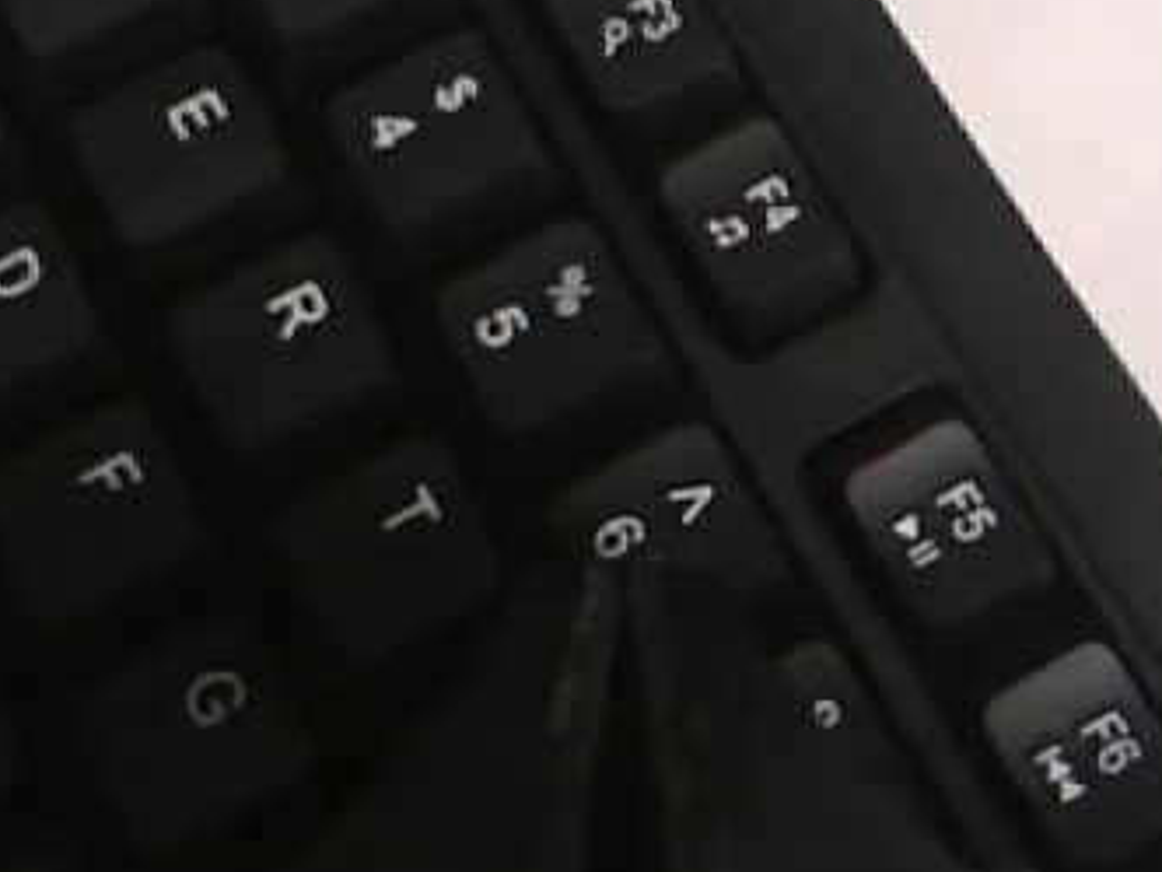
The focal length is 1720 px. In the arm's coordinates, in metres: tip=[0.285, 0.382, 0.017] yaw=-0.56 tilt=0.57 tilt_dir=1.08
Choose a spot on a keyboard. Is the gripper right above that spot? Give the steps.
Keyboard: pixel (204, 127)
Spot straight below the gripper: (619, 771)
Gap right in the picture ≈ -0.035 m
Gap up in the picture ≈ 0.052 m
Picture right, in the arm's axes = (cos(yaw), sin(yaw)) = (cos(-0.56), sin(-0.56)) = (0.847, -0.531)
Picture up, in the arm's axes = (-sin(yaw), cos(yaw)) = (0.531, 0.847)
Move = gap right * picture right + gap up * picture up = -0.035 * (0.847, -0.531) + 0.052 * (0.531, 0.847) = (-0.002, 0.063) m
Goal = tip + move = (0.285, 0.382) + (-0.002, 0.063) = (0.283, 0.445) m
Distance to move = sqrt((-0.002)^2 + 0.063^2) = 0.063 m
Lined up (within 0.02 m)? 0.063 >= 0.02, so no
